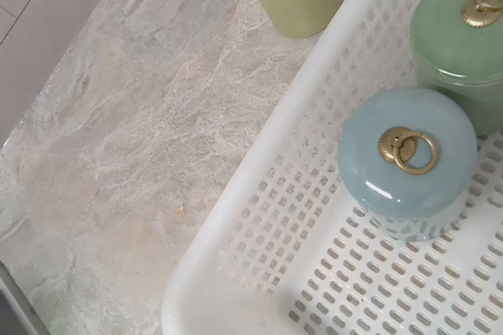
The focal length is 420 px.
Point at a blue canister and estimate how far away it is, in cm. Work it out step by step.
Location: (407, 149)
Endpoints: (360, 202), (465, 115)
Apparent span = sqrt((465 - 360)**2 + (202 - 115)**2) = 136 px
Real span ~ 7.9 cm
Depth = focal length * real span / apparent span = 420 * 7.9 / 136 = 24.4 cm
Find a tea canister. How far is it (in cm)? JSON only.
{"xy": [482, 26], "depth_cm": 25.5}
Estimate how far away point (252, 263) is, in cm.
32.4
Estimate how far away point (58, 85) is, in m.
0.592
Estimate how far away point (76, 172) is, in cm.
51.7
